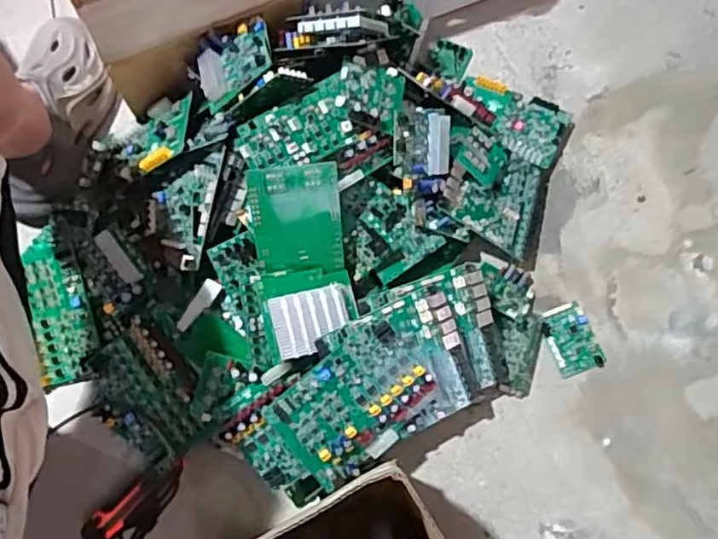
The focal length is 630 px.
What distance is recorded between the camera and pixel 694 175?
35.44 inches

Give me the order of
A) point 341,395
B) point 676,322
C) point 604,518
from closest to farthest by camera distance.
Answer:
1. point 341,395
2. point 604,518
3. point 676,322

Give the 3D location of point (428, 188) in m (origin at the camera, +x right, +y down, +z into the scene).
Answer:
(0.085, -0.100, 0.772)

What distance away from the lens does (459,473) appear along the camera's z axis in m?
0.777

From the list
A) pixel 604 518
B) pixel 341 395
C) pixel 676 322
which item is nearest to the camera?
pixel 341 395

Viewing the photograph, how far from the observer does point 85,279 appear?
79.4 centimetres

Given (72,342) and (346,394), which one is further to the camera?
(72,342)

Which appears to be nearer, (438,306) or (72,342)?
(438,306)

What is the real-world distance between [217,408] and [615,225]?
23.02 inches

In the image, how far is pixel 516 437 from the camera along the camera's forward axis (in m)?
0.793

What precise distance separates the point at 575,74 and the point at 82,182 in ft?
2.424

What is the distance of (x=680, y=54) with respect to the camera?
0.956 metres

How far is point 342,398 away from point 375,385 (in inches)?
1.56

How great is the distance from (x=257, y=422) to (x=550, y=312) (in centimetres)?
40.8

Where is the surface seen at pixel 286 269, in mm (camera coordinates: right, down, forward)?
(-83, 0, 731)

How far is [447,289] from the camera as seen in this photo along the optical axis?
0.742 m

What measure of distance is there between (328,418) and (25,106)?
0.449m

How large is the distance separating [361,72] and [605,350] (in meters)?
0.471

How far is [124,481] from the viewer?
0.758 m

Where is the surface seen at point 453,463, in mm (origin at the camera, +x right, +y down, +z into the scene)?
(117, 240, 782)

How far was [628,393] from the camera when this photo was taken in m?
0.805

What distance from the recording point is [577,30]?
3.238 ft

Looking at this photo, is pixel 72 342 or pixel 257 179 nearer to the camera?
pixel 257 179
